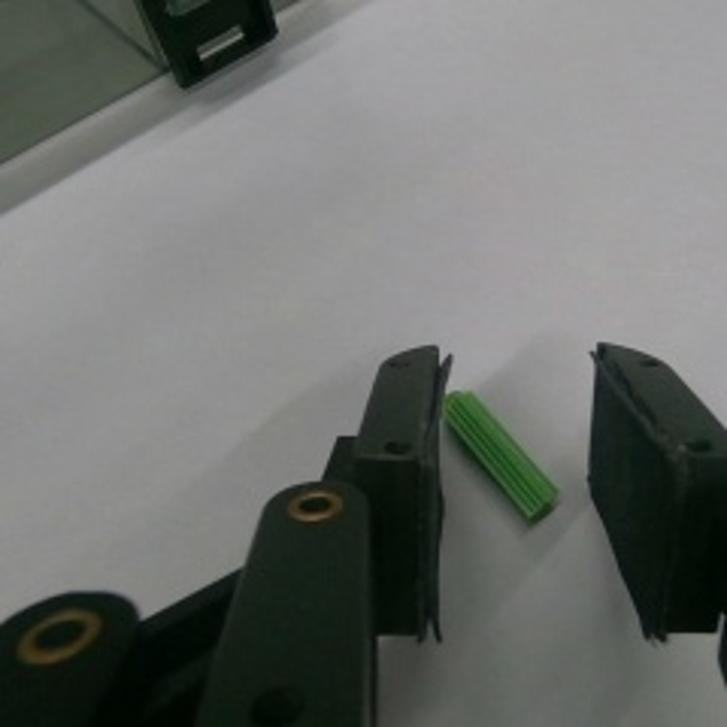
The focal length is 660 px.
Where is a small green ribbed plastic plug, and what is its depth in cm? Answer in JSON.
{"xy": [495, 446], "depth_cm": 11.4}
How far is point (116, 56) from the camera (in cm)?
13.9
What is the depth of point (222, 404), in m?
0.118
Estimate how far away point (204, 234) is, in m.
0.135
